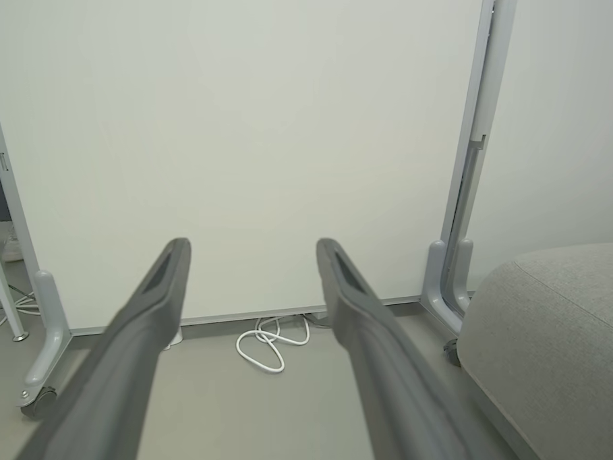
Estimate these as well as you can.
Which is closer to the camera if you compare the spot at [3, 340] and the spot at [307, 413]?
The spot at [307, 413]
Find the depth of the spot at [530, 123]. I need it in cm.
80.6 cm
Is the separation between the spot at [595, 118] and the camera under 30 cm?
No
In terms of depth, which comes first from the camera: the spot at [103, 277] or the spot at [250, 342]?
The spot at [103, 277]
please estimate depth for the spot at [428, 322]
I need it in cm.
94.6 cm
